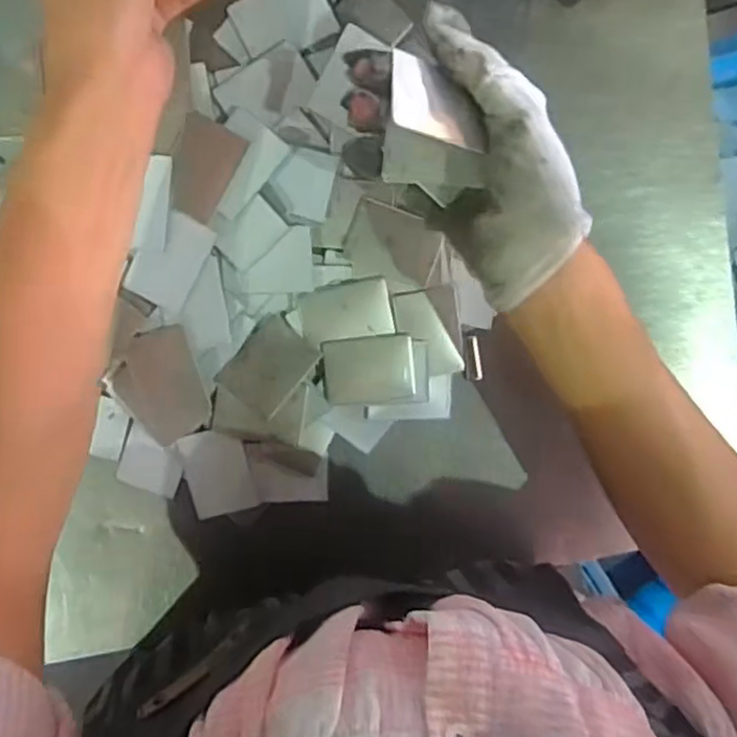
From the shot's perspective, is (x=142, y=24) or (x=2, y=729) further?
(x=142, y=24)

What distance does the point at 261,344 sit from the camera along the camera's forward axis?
14.99 inches

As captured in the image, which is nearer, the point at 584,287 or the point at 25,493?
the point at 25,493

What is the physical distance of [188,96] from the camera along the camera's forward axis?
360 millimetres

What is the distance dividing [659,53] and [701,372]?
7.09 inches

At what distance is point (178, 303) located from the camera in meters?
0.373

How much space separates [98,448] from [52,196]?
0.166m

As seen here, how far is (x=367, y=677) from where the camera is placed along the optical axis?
0.241 metres

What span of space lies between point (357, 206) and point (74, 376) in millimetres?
169

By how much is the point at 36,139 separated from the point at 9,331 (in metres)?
0.070

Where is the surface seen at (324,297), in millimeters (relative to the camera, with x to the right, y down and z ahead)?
(-24, -38, 380)

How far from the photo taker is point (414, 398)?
0.396 m

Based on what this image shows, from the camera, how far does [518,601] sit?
365 millimetres

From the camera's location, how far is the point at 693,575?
13.36 inches

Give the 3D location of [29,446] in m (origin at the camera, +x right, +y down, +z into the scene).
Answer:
(-0.128, 0.030, 0.270)

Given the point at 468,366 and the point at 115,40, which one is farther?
the point at 468,366

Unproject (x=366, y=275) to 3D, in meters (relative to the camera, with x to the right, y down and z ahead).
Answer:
(-0.001, -0.050, 0.382)

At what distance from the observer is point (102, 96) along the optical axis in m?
0.262

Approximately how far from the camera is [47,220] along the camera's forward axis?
0.865ft

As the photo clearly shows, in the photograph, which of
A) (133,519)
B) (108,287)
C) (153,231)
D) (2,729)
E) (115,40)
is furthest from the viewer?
(133,519)

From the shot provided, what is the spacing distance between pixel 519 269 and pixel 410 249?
0.088 meters

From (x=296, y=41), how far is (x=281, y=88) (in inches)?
0.98

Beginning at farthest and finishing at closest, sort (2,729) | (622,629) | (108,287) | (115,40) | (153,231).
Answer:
1. (153,231)
2. (622,629)
3. (108,287)
4. (115,40)
5. (2,729)
